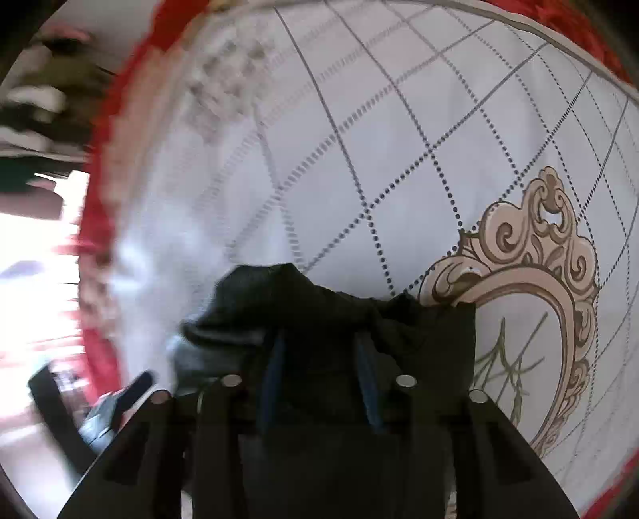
Question: Give me the range from the camera to the spot at x=407, y=385. [centimeters] Just the number.
Answer: 7.4

Question: What is the distance between the camera and the spot at x=452, y=413, in centimeters? Just the number.
Answer: 6.2

Question: Now determine: the spot at x=393, y=371 or the spot at x=487, y=399, which is farther from the camera?
Answer: spot at x=393, y=371

Question: For this image, determine the depth of the spot at x=449, y=415. [centimeters] Just the number.
Answer: 6.1

Question: How far into the scene is the spot at x=417, y=389, counting from the camera, in centimeters? Just the number.
Answer: 7.1

